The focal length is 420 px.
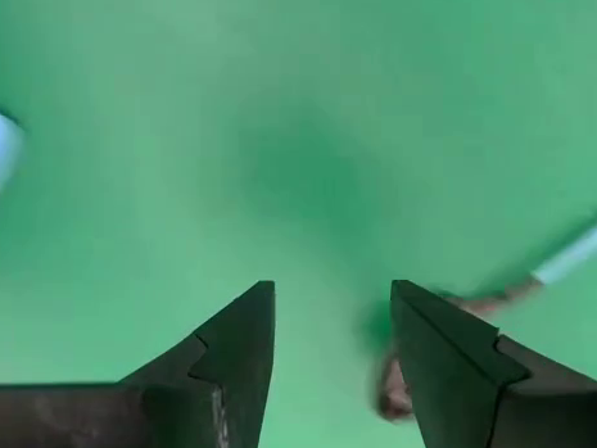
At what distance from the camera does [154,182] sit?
18.6cm

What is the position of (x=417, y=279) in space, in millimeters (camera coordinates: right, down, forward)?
(55, 26, 192)

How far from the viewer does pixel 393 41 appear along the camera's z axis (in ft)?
0.56

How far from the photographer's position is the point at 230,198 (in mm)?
187

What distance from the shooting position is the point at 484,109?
0.18m

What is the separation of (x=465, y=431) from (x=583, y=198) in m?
0.16

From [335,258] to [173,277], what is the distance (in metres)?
0.08

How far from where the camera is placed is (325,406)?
0.21 meters

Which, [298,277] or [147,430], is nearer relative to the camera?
[147,430]

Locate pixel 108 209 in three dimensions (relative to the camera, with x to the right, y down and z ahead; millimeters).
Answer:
(-86, -6, 189)

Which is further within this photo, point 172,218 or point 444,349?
point 172,218

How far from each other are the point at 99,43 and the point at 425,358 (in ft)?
0.58

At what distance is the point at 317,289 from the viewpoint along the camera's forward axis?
19.5 centimetres

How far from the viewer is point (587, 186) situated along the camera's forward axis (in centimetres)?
18.2

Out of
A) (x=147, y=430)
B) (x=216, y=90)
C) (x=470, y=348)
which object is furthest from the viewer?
(x=216, y=90)

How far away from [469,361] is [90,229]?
17.6 cm

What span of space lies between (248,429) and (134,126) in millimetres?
148

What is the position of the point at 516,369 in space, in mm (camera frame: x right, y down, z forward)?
(33, 22, 62)

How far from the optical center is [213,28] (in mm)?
173

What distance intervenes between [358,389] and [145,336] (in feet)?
0.35

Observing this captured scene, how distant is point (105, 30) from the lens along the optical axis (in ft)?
0.57

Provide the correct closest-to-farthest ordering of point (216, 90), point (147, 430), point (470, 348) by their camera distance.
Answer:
point (147, 430) → point (470, 348) → point (216, 90)

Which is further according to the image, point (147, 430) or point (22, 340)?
point (22, 340)
